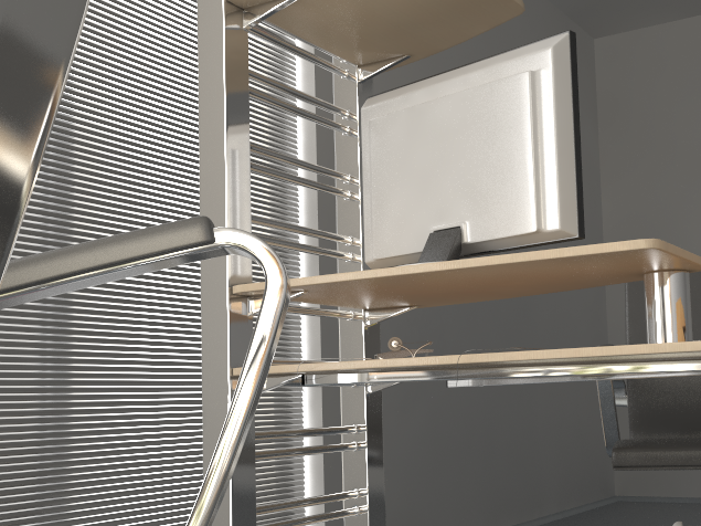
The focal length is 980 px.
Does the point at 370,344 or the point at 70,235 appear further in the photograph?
the point at 70,235

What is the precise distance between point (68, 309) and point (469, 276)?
4.71 feet

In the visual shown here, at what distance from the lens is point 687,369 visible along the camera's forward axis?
5.28ft

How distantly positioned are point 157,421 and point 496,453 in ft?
7.16

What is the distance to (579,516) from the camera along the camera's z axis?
5.26m

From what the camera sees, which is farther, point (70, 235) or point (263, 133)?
point (263, 133)

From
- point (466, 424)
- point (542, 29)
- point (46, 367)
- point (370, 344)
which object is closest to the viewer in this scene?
point (370, 344)

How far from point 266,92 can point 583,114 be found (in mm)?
3102

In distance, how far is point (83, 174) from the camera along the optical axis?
2858 mm

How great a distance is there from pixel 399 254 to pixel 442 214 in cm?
13

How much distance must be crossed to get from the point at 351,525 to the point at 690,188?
4.39m

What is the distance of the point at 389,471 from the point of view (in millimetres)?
3885

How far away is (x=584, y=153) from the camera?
6090 mm

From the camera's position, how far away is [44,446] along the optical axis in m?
2.65

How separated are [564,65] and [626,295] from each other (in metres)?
1.25

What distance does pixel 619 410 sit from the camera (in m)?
6.05

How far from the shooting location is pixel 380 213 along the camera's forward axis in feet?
6.55

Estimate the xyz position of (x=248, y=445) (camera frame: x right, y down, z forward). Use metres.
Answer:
(-0.20, 0.36, 1.91)

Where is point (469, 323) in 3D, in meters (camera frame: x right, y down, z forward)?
(0.56, 0.28, 4.59)

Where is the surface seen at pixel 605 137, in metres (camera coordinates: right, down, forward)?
(1.65, -0.81, 6.31)

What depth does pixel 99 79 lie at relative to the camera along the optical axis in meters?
2.95

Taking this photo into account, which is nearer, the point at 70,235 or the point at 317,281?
the point at 317,281

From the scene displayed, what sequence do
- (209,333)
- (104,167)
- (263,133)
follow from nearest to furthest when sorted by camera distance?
1. (209,333)
2. (104,167)
3. (263,133)
